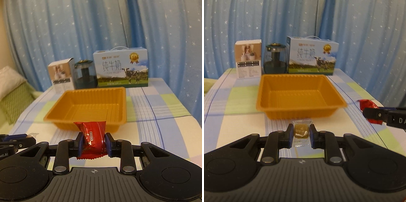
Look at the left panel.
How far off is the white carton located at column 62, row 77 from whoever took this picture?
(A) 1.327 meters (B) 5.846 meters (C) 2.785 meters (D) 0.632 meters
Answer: D
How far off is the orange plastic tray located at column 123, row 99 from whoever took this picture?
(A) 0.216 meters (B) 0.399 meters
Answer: B
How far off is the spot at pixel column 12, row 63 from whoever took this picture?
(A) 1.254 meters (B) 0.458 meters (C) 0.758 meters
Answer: A
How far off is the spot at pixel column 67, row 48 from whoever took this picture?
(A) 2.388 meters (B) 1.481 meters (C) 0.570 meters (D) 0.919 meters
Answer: D
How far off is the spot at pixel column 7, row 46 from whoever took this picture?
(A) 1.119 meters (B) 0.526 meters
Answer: A
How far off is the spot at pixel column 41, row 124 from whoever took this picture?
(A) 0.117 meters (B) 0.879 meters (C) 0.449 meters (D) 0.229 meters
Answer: C
